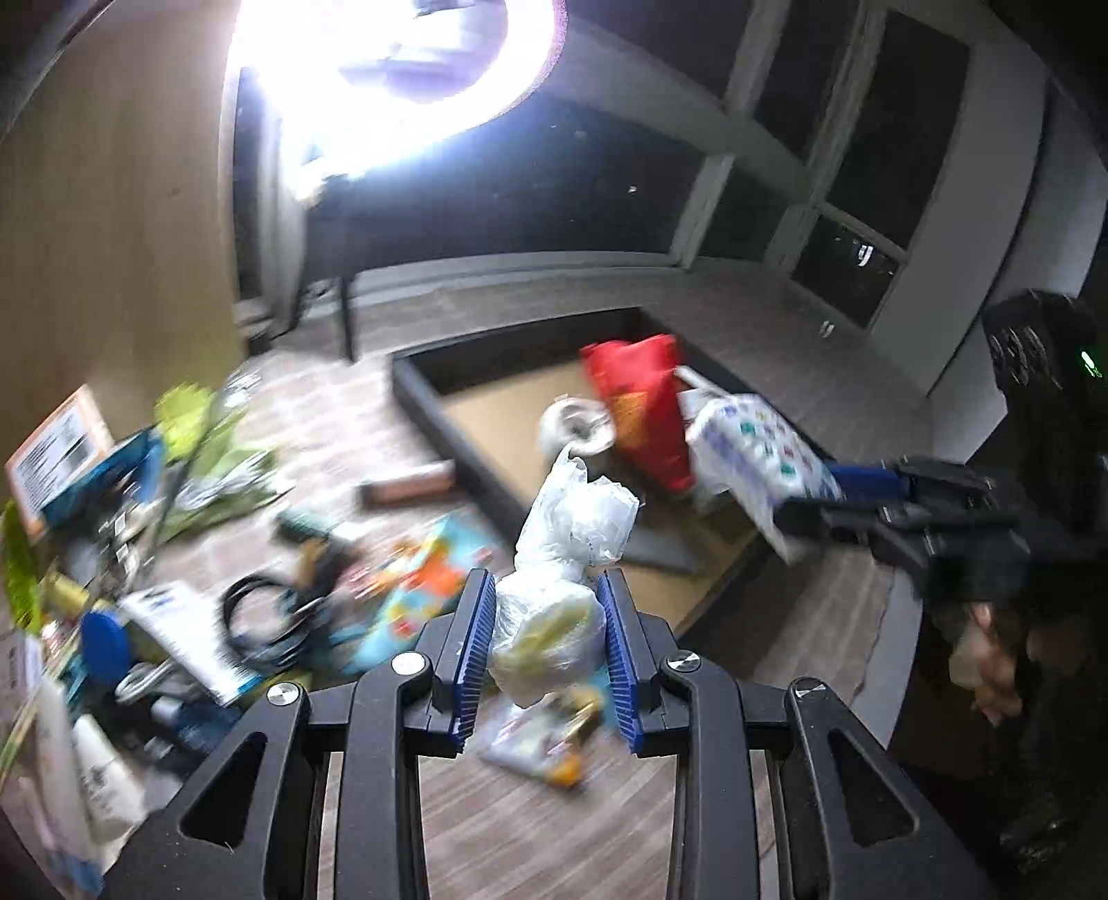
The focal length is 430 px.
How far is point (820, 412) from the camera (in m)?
0.56
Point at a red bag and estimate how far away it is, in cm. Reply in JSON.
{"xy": [632, 376], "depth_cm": 27.2}
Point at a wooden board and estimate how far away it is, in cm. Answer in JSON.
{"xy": [498, 414], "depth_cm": 36.2}
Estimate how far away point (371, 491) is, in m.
0.27
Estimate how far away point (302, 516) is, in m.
0.24
